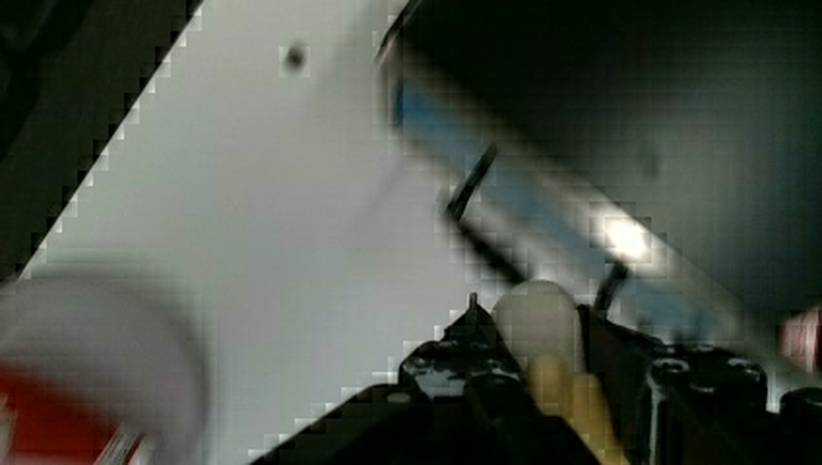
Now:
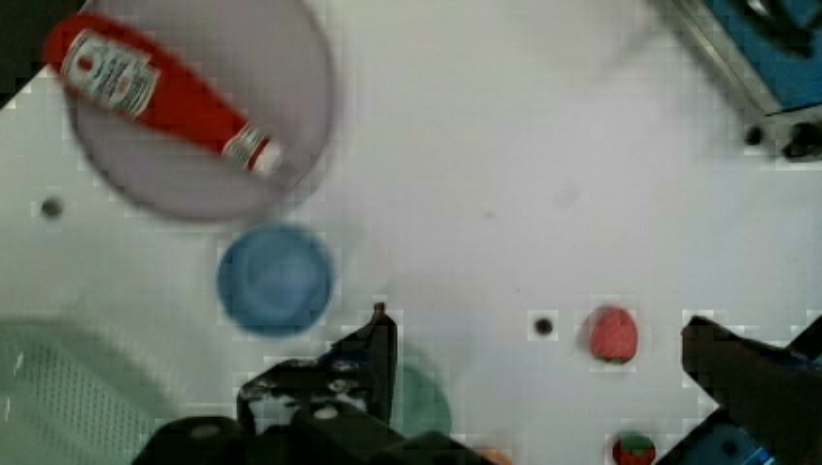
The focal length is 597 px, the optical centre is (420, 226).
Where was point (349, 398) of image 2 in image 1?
on the gripper
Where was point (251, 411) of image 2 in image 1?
on the gripper
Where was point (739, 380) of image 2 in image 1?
on the gripper
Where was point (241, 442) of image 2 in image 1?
on the gripper
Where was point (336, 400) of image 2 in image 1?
on the gripper
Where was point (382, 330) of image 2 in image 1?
on the gripper
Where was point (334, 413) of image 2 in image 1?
on the gripper
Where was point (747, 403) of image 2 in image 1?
on the gripper
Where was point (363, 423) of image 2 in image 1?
on the gripper
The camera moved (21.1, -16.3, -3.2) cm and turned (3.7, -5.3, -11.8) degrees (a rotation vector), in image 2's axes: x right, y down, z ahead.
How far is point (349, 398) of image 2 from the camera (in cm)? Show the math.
Match in image 1: it moves with the camera, so can't triangulate
Depth by eye ≈ 11.1 cm
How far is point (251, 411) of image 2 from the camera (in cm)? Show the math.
Match in image 1: it moves with the camera, so can't triangulate
Depth by eye ≈ 10.4 cm
